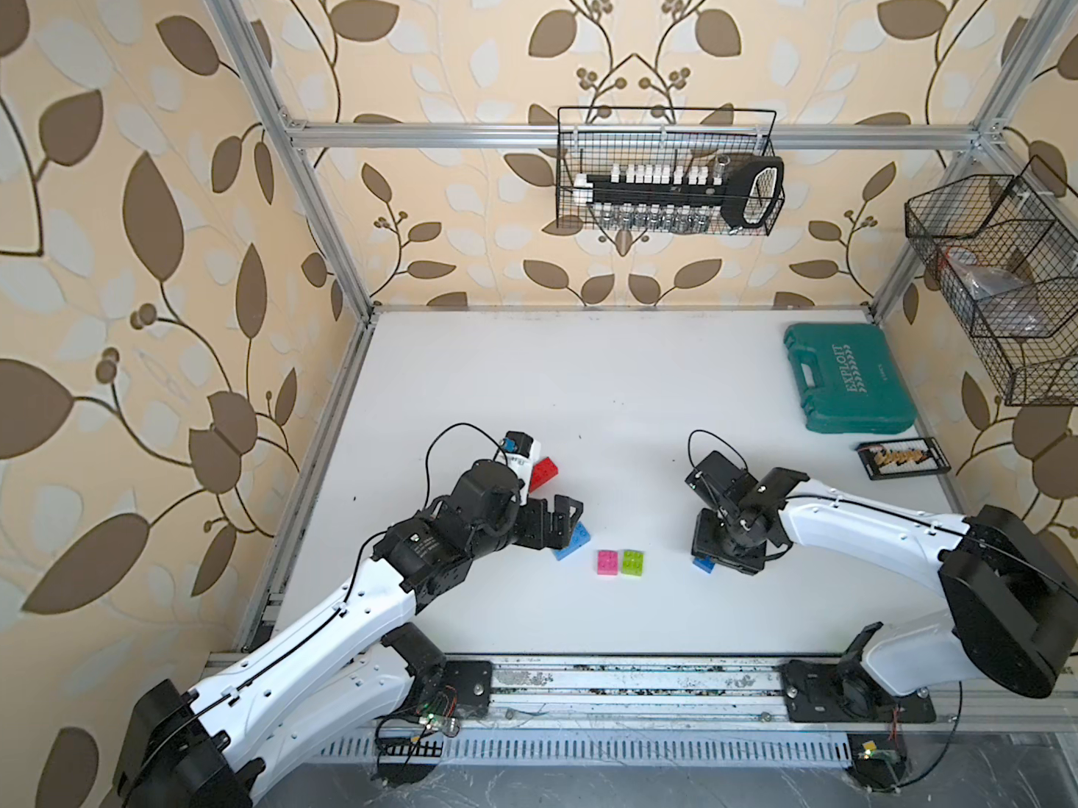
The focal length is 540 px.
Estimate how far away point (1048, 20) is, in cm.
78.0
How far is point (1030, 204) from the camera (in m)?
0.798
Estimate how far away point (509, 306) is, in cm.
126.6
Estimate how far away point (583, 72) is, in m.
0.870
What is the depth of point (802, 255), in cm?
113.9
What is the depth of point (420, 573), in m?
0.540
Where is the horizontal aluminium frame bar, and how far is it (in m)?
(288, 137), 0.934 m
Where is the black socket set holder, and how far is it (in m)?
(742, 191), 0.844 m
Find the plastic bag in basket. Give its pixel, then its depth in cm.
(1006, 303), 71.3 cm
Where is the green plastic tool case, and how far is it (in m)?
(848, 376), 1.044 m
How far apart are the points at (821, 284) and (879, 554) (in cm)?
80.0
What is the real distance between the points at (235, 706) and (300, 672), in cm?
4.7
